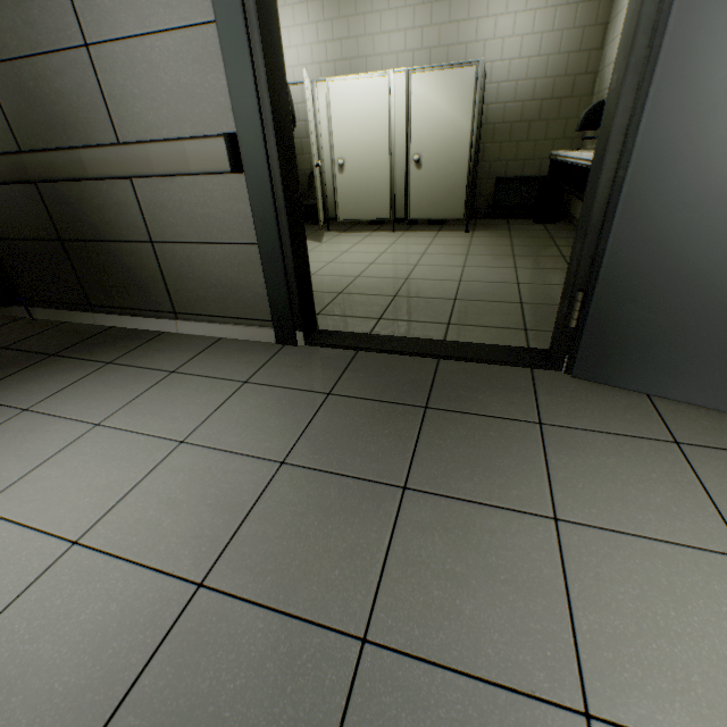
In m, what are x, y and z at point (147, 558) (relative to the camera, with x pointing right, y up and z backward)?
(-0.68, -0.61, -1.14)

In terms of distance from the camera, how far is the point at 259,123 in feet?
5.81

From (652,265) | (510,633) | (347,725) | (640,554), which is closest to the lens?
(347,725)

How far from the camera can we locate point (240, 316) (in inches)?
96.0

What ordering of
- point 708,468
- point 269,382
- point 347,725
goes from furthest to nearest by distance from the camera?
1. point 269,382
2. point 708,468
3. point 347,725

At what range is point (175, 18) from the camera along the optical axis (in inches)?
66.6

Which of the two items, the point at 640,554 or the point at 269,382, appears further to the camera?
the point at 269,382

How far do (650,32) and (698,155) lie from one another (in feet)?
1.50

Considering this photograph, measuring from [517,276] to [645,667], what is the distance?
3.08 meters

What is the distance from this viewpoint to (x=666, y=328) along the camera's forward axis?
1534mm

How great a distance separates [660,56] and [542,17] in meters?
5.27

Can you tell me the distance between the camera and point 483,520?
3.92 feet

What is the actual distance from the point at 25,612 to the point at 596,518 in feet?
5.66

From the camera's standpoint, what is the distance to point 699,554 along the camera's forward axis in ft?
3.49

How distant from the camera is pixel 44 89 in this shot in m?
2.06

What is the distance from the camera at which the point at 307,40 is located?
572cm

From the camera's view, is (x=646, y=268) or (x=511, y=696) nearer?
(x=511, y=696)

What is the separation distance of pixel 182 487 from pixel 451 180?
509 cm

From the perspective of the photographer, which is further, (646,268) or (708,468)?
(646,268)

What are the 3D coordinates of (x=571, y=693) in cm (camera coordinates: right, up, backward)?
(46, -74, -81)

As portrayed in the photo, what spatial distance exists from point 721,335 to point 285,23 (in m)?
7.24

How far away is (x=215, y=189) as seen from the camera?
2047 millimetres

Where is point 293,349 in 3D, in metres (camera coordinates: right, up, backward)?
(-0.45, 0.09, -2.34)
